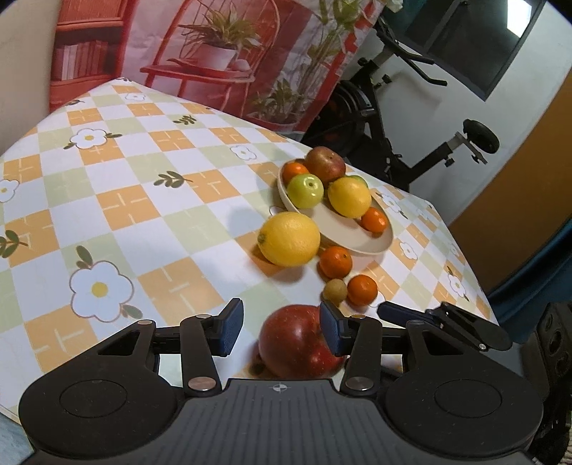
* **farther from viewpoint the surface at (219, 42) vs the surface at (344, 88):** the surface at (344, 88)
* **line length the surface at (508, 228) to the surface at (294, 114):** 42.5 inches
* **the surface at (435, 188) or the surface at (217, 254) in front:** the surface at (217, 254)
